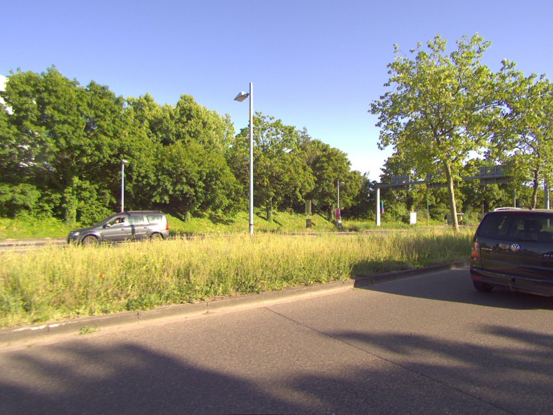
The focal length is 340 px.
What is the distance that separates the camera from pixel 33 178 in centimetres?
2792

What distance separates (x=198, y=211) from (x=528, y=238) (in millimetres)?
34707

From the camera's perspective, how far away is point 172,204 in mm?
37261

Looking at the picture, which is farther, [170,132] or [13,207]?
[170,132]

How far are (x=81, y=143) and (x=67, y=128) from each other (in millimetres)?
5850

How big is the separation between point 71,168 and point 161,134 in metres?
16.8

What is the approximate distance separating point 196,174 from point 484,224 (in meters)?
29.6

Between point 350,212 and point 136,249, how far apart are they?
59.4 meters

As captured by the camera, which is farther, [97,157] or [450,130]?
[97,157]

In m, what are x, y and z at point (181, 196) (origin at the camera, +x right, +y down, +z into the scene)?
(-10.13, -1.12, 35.70)

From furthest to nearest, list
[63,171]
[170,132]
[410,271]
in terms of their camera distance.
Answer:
[170,132] → [63,171] → [410,271]

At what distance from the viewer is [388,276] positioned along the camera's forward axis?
24.7ft

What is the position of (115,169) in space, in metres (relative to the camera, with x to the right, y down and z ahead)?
(-14.14, -3.20, 29.21)

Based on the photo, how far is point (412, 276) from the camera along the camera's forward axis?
757cm

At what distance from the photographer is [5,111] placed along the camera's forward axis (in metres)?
23.8

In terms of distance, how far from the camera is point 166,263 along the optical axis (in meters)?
6.38

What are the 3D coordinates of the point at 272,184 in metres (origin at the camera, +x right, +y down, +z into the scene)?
(-0.52, -2.92, 44.31)

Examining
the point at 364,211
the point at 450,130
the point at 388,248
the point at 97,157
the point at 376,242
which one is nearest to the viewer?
the point at 388,248

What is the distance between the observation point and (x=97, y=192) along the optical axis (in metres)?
30.9

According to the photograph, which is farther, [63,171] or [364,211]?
[364,211]

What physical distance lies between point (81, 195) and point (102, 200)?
6.30ft

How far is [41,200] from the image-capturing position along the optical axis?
2821cm

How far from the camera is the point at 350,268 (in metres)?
7.38
